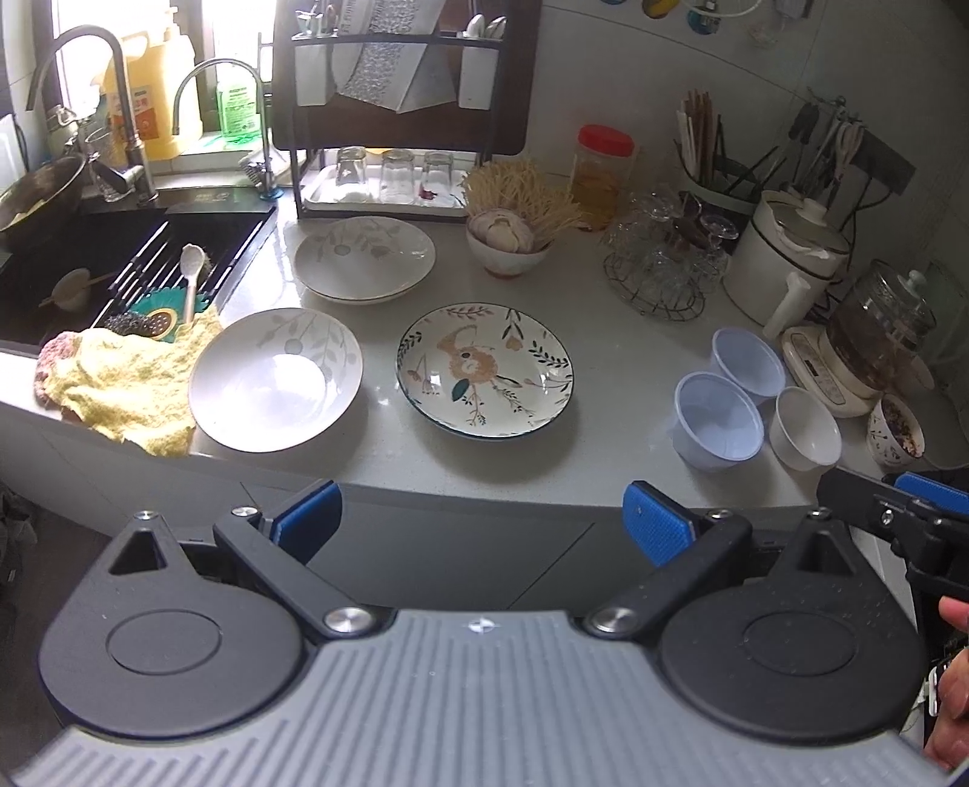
Find the cooker. Give the pixel, then the depth in centimeters.
(787,255), 54.8 centimeters
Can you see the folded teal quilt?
no
Point to the garlic bowl, then give the depth in centimeters.
(505,244), 54.2 centimeters
Does the photo show a dish rack?
yes
